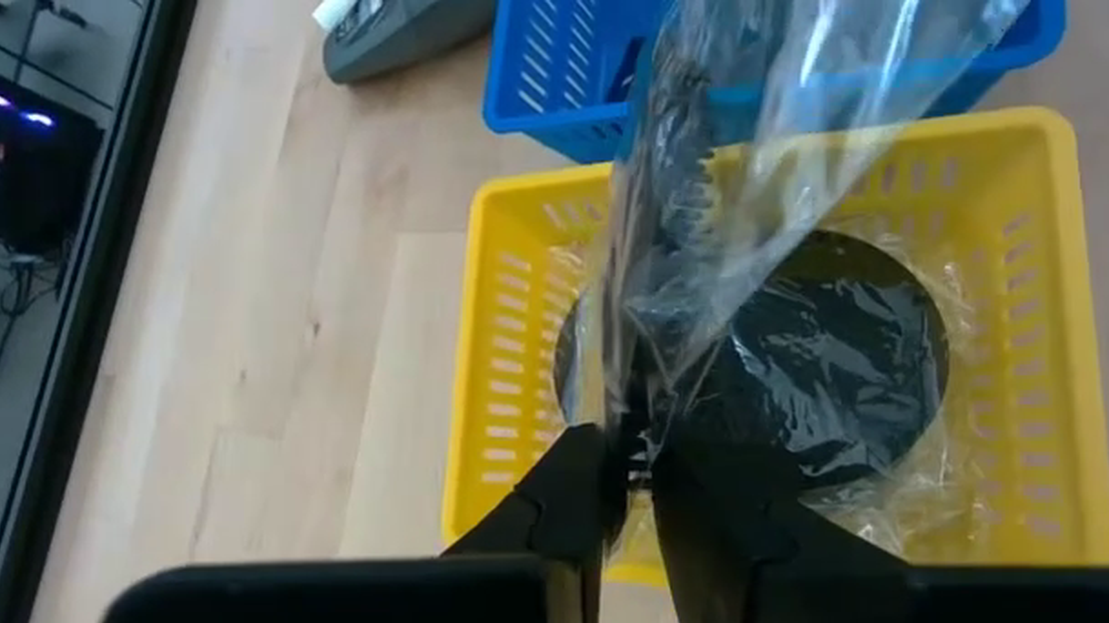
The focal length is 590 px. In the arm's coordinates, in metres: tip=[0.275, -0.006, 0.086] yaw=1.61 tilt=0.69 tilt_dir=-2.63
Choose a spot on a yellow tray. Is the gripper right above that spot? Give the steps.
Yellow tray: at (975, 197)
Spot straight below the gripper: (702, 459)
Error right in the picture ≈ 0.079 m
Error up in the picture ≈ 0.063 m
Picture right, in the arm's axes = (cos(yaw), sin(yaw)) = (cos(1.61), sin(1.61)) = (-0.039, 0.999)
Picture up, in the arm's axes = (-sin(yaw), cos(yaw)) = (-0.999, -0.039)
Move = error right × picture right + error up × picture up = 0.079 × (-0.039, 0.999) + 0.063 × (-0.999, -0.039) = (-0.066, 0.076) m
New position = tip + move = (0.275, -0.006) + (-0.066, 0.076) = (0.209, 0.070) m
Length of the move = √((-0.066)² + 0.076²) = 0.101 m
Lined up (within 0.02 m)? 0.101 ≥ 0.02, so no
